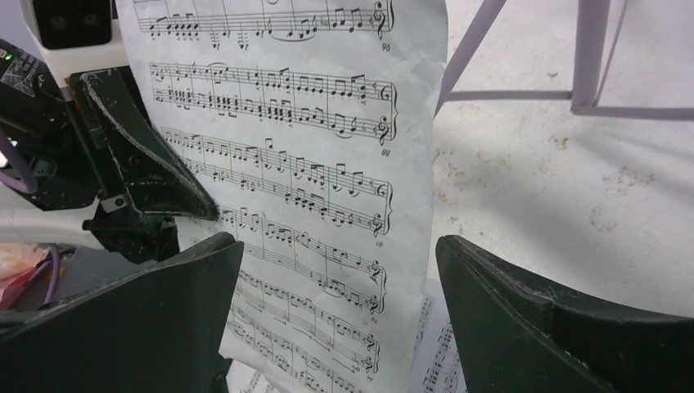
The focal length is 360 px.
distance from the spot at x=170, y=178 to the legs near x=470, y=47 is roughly 23.0 centimetres
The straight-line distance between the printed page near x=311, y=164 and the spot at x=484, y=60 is 39.7 centimetres.
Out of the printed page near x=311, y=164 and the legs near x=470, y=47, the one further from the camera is the legs.
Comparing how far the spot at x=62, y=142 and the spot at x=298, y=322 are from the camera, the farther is the spot at x=62, y=142.
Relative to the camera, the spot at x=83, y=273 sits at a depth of 64.7 centimetres.
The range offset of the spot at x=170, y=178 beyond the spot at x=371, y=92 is 9.8 centimetres.
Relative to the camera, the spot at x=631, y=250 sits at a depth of 29.5 centimetres.
